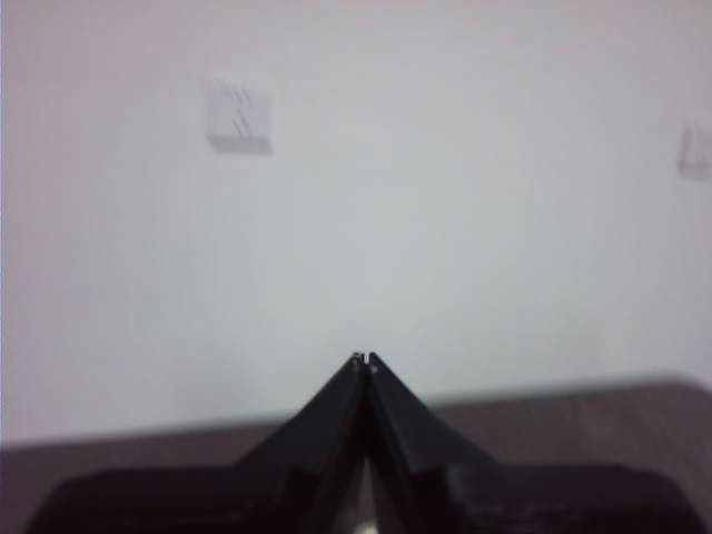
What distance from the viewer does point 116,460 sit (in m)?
0.735

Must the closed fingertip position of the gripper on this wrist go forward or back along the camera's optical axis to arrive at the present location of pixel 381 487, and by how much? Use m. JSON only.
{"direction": "back", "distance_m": 0.033}

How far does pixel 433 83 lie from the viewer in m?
0.767

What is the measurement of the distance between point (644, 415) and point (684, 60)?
64.6cm

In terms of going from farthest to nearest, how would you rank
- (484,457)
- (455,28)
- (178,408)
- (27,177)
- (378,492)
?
(178,408) > (455,28) > (27,177) > (378,492) > (484,457)

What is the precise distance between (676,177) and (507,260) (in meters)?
0.353

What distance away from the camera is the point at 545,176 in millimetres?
845

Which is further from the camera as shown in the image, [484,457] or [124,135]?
[124,135]

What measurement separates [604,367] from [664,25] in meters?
0.635

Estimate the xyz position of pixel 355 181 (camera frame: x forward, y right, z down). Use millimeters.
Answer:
(773, -14, -132)

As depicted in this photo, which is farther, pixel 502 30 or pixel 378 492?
pixel 502 30

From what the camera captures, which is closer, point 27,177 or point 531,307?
point 27,177

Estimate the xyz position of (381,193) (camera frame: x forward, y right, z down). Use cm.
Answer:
(78.7, 2.6, -11.7)

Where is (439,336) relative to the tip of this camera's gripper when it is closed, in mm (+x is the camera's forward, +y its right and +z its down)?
(768, 135, 96)

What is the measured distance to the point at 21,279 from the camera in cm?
69.6

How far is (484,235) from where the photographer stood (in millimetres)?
847

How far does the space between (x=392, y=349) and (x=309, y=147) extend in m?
0.377

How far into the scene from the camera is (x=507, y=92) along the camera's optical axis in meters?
0.800

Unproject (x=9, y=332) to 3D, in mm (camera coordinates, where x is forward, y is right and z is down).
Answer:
(708, -495, 90)

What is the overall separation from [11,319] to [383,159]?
1.888 feet

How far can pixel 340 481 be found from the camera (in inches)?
3.56

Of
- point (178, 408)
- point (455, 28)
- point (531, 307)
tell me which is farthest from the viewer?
point (531, 307)

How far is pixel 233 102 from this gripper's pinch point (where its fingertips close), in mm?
649

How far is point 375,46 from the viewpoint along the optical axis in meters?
0.732

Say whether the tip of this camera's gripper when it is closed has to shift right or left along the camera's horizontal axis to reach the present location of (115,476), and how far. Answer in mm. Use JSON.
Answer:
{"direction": "left", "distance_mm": 28}

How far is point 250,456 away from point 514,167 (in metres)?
0.817

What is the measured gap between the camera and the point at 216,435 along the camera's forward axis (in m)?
0.805
